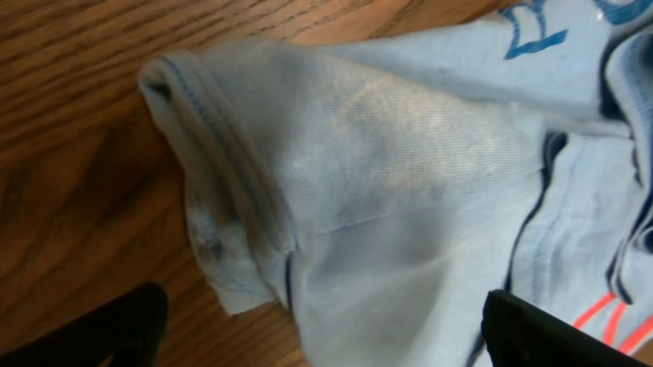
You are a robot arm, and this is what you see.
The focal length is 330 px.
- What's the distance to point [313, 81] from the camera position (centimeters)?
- 9.5 cm.
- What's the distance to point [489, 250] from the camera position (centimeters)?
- 12.8 cm.
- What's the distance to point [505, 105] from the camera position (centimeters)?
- 12.8 cm.
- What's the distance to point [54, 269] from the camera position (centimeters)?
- 11.8 cm.
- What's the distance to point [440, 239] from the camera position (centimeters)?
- 11.3 cm.
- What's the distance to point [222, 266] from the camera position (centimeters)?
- 11.7 cm.
